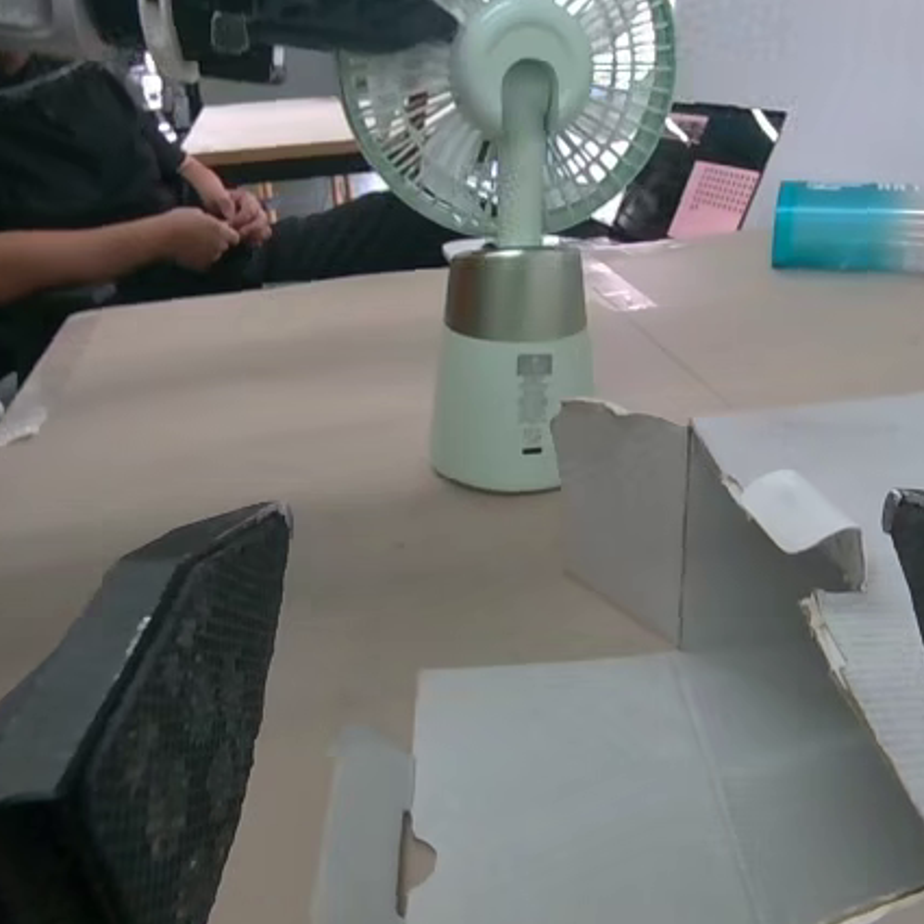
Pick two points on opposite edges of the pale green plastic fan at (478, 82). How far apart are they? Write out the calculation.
Real span ~ 13.2 cm
Opposite edges: (342, 82), (672, 82)
Span in the image = 672 - 342 = 330 px
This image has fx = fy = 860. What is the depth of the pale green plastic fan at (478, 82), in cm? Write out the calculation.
Depth = focal length * real span / span in the image = 860 * 13.2 / 330 = 34.4 cm
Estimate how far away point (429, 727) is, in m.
0.246
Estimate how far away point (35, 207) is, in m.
1.122
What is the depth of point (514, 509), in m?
0.352
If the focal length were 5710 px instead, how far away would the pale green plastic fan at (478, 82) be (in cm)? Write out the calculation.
Depth = focal length * real span / span in the image = 5710 * 13.2 / 330 = 228.4 cm
